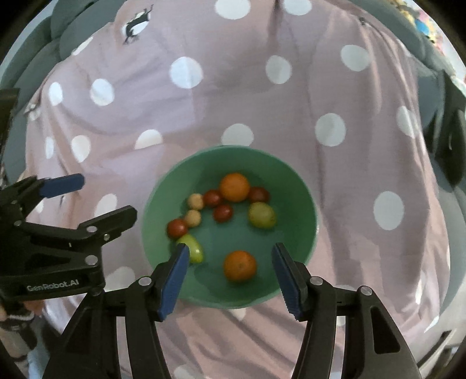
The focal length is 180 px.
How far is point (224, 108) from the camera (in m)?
0.354
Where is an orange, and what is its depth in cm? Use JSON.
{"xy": [240, 265], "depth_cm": 20.1}
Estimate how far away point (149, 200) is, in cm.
20.8
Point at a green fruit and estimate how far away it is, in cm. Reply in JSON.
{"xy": [261, 215], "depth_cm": 23.9}
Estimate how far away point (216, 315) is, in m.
0.199
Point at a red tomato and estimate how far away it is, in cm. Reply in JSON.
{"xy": [222, 213], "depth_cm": 26.2}
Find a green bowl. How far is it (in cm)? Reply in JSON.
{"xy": [198, 174], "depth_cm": 26.8}
